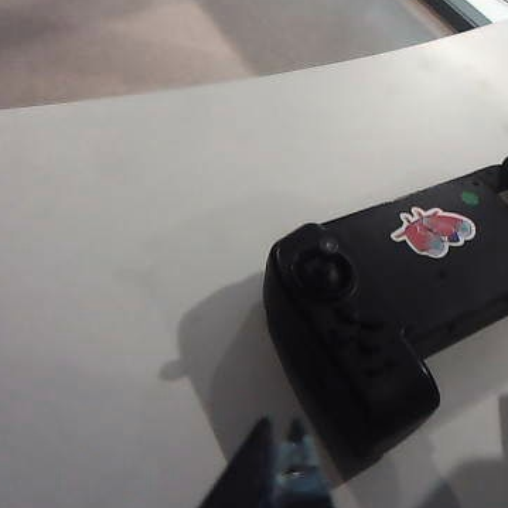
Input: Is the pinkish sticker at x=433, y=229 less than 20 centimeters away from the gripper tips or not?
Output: no
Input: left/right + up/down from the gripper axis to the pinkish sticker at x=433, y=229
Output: 5.8 centimeters to the right, then 10.9 centimeters down
